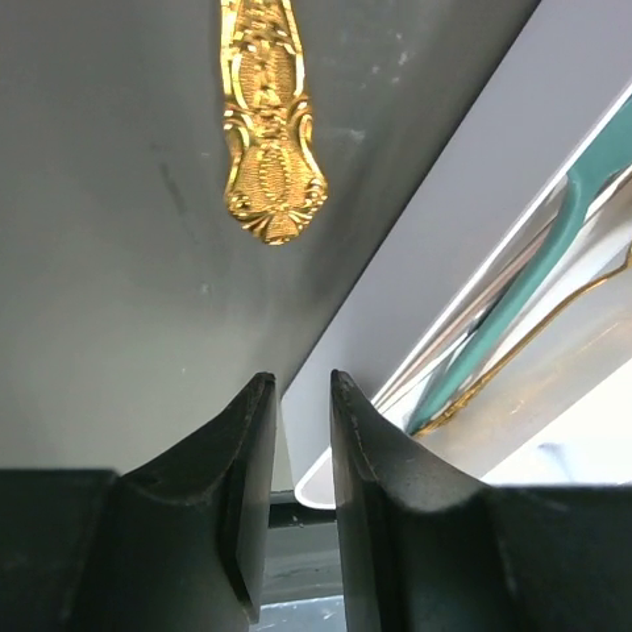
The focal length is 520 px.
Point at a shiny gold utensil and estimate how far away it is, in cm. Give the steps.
Location: (278, 190)
Endpoints: (224, 123), (312, 120)
Size in pixels = √((312 - 224)² + (123 - 120)²) = 88 px
Real size ≈ 2.0 cm
Distance from the camera = focal length · real size / size in pixels = 520 · 2.0 / 88 = 11.8 cm
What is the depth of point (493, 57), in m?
0.117
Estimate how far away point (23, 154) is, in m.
0.115
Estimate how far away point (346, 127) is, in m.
0.123
